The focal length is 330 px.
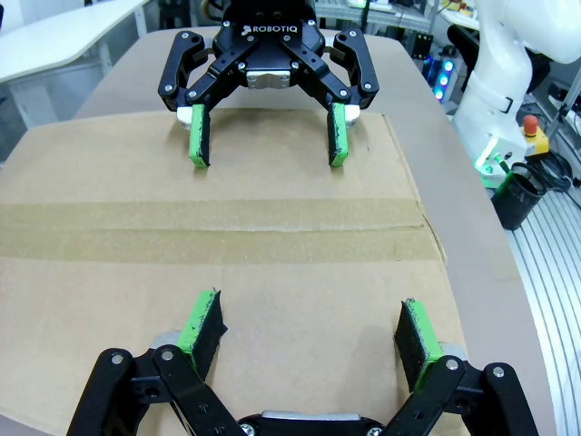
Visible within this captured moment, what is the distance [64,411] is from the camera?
10.8 centimetres

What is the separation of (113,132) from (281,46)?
5.98 inches

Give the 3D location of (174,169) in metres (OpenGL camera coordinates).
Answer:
(-0.080, 0.037, -0.216)

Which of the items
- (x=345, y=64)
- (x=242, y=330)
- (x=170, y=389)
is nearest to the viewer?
(x=170, y=389)

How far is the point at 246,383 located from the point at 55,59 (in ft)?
2.910

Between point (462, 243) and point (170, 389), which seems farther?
point (462, 243)

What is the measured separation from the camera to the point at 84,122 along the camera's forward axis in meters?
0.249

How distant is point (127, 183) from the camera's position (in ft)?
0.677

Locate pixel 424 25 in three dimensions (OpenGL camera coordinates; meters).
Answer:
(0.608, 0.897, -1.229)

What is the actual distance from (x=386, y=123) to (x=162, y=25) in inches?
111.82

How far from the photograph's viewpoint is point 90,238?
178 millimetres

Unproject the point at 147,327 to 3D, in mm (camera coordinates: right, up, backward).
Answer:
(-72, -52, -148)

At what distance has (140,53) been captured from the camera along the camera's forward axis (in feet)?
1.862

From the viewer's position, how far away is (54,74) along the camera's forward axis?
911 millimetres

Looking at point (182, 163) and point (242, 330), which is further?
point (182, 163)

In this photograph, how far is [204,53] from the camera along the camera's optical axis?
22.3cm

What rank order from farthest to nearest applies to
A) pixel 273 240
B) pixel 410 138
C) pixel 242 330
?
pixel 410 138 > pixel 273 240 > pixel 242 330

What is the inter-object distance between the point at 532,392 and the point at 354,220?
246 mm

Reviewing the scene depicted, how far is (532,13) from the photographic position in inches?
12.74

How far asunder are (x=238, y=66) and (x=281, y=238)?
0.123 metres

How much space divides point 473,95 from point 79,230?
61.4cm

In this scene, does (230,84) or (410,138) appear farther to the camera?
(410,138)

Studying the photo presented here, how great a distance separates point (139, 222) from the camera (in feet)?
0.613
